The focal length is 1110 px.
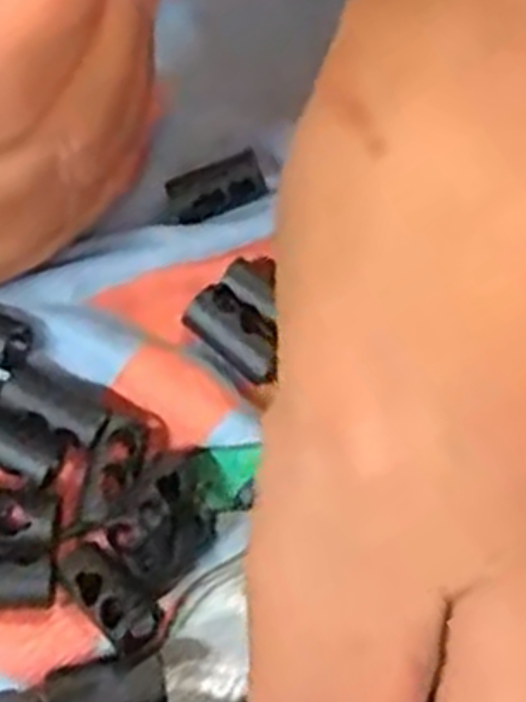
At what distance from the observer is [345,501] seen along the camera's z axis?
0.122 metres

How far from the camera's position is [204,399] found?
0.191m

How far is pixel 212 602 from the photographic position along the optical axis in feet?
0.600

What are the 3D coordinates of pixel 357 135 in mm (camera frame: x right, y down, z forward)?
(11, -26, 132)

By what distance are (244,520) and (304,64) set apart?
89mm

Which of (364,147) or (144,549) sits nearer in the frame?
(364,147)

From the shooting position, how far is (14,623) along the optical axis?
0.183 metres

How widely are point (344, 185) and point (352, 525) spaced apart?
0.039 m

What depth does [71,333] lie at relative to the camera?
193 millimetres

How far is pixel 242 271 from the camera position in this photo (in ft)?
0.647

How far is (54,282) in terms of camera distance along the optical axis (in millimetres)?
197

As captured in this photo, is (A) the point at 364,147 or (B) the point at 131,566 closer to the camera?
(A) the point at 364,147

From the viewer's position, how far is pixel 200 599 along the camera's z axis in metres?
0.183

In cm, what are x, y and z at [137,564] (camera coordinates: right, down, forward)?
(-2.0, 3.3, 18.2)

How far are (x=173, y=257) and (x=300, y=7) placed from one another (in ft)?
0.203

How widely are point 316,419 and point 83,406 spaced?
0.074m

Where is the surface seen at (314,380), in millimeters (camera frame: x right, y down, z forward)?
(6, 3, 125)

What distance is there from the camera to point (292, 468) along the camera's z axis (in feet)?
0.418
